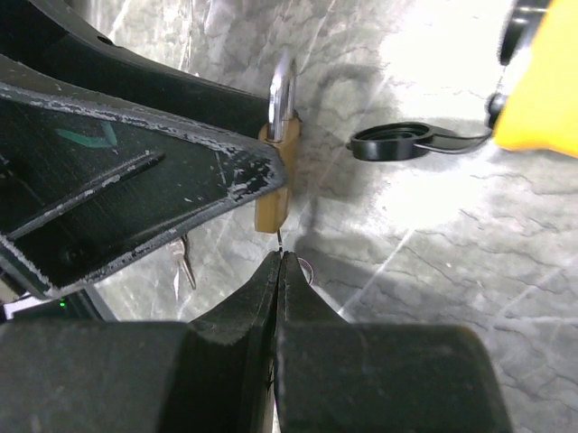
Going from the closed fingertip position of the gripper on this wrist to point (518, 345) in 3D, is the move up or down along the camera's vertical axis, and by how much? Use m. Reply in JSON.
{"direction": "down", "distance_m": 0.019}

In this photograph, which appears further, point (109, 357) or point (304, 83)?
point (304, 83)

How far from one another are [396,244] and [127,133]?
0.298ft

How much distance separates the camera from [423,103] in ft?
0.352

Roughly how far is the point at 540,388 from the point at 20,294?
0.506 ft

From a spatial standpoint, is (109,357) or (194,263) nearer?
(109,357)

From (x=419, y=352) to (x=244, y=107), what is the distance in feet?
0.387

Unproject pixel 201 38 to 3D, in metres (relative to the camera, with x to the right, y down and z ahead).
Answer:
(-0.048, -0.090, 0.181)

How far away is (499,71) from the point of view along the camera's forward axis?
92mm

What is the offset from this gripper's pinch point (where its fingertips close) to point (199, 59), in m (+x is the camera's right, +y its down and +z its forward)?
(-0.045, -0.100, 0.036)

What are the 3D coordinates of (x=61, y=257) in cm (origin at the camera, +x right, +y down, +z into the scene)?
(-7.3, 1.3, 11.0)

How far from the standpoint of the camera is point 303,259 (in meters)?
0.155

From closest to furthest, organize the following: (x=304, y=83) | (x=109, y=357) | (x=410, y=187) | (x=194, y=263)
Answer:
1. (x=109, y=357)
2. (x=410, y=187)
3. (x=304, y=83)
4. (x=194, y=263)

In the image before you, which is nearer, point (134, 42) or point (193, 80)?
point (193, 80)

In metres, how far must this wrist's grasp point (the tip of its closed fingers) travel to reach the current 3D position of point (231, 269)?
0.057

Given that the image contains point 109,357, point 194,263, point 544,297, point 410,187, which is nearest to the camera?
point 109,357

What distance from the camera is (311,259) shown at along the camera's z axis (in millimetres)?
152

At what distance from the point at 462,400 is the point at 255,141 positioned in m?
0.085

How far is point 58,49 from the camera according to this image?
125mm

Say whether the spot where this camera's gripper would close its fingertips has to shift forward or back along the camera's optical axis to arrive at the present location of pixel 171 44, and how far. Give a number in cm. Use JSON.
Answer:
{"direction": "forward", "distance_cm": 5.3}

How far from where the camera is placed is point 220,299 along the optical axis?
211 mm

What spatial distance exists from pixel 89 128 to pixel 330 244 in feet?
0.300

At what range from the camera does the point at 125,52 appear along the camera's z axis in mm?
134

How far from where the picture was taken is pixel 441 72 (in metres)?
0.102

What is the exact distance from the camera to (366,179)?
126mm

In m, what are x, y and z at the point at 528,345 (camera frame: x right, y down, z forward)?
(0.065, 0.036, 0.098)

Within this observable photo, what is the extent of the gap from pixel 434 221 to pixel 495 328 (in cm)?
3.6
